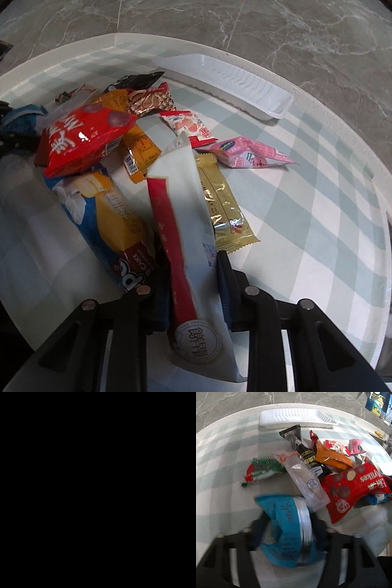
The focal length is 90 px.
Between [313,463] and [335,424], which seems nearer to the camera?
[313,463]

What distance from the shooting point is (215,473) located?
0.147 metres

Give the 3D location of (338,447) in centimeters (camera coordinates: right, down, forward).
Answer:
(10.9, -10.2, 18.9)

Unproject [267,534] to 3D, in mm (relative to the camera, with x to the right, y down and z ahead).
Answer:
(-34, 58, 108)

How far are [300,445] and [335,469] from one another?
82 millimetres

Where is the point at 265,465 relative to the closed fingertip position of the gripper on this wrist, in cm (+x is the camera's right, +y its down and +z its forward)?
(-3.5, -7.0, 0.2)

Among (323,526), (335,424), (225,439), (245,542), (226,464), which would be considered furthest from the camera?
(335,424)

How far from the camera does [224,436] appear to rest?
234mm

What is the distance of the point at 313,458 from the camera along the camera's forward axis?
14.0 cm

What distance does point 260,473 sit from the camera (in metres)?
0.126

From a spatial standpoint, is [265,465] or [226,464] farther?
[226,464]

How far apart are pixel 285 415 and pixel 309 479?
1.245 ft

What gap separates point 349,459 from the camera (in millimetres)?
154

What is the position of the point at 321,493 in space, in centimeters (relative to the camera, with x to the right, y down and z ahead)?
(3.7, 0.4, 12.0)

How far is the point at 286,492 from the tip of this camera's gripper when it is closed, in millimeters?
33

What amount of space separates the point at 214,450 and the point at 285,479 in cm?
26.2

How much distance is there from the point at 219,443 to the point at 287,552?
35.1 centimetres

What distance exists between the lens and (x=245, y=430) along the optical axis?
24.2 cm

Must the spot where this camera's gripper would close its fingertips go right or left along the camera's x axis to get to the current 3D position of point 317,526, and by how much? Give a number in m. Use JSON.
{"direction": "right", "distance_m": 0.030}

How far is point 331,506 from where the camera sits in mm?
126

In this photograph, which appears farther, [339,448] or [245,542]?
[339,448]

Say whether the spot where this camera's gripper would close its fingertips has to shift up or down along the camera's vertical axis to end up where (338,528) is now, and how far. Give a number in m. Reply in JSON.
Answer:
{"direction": "down", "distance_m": 0.023}

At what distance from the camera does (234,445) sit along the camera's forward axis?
7.83 inches

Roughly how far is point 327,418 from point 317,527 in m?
0.410

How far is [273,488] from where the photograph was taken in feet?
0.474

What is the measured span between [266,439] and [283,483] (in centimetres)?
14.7

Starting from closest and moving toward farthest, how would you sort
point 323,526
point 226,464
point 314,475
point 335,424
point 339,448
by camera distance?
1. point 323,526
2. point 314,475
3. point 226,464
4. point 339,448
5. point 335,424
